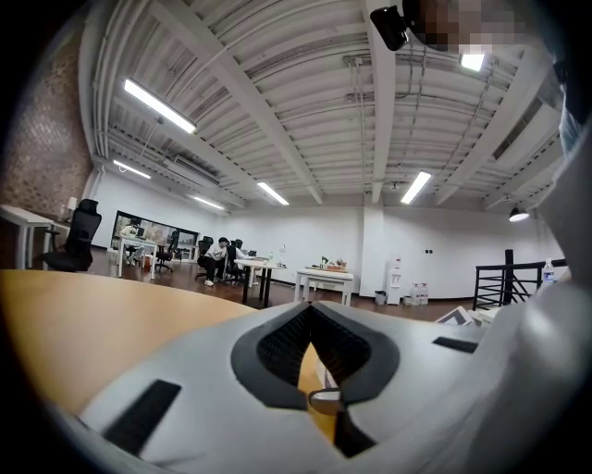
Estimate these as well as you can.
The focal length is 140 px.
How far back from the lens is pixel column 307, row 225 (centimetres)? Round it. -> Estimated at 406cm.
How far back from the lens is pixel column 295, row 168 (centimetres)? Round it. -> Estimated at 255cm.
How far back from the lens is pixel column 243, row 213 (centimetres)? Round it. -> Estimated at 479cm.
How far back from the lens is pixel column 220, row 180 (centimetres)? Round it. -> Estimated at 362cm.
